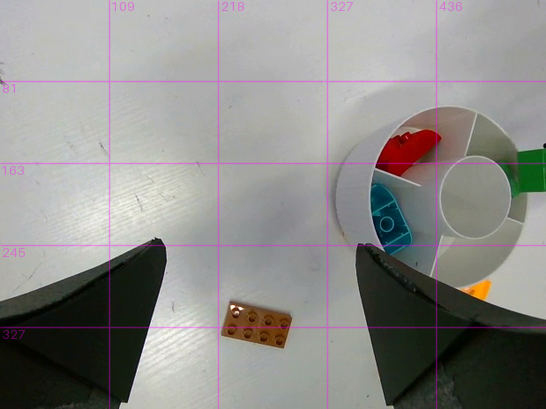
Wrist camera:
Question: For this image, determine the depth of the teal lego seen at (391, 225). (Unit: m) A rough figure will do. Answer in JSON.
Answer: {"answer_m": 0.29}

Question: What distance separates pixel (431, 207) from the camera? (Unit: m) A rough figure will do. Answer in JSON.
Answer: {"answer_m": 0.25}

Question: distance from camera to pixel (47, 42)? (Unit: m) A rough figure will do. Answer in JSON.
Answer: {"answer_m": 0.30}

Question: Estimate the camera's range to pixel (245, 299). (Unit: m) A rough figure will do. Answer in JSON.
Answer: {"answer_m": 0.34}

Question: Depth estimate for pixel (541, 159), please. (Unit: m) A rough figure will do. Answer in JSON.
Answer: {"answer_m": 0.26}

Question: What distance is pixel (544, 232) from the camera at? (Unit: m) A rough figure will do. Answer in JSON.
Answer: {"answer_m": 0.41}

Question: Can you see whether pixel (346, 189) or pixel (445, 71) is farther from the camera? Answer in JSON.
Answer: {"answer": "pixel (445, 71)"}

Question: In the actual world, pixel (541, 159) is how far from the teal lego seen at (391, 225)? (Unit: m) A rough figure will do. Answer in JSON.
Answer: {"answer_m": 0.12}

